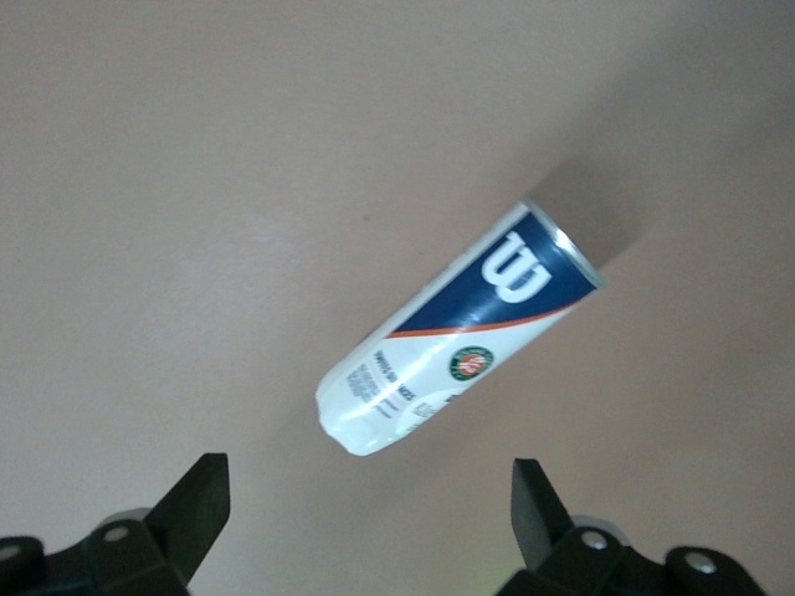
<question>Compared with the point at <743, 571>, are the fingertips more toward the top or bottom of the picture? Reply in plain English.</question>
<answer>The fingertips are nearer the top of the picture than the point at <743, 571>.</answer>
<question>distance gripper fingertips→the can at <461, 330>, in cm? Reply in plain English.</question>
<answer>The can at <461, 330> lies roughly 14.6 cm from the fingertips.</answer>
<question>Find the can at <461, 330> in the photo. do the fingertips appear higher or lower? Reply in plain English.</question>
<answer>In the photo, the fingertips appear lower than the can at <461, 330>.</answer>
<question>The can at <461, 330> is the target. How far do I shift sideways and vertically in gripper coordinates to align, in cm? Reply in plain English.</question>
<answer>To line the gripper up with the can at <461, 330> in its own frame, it should move 4.7 cm right and 3.4 cm up.</answer>
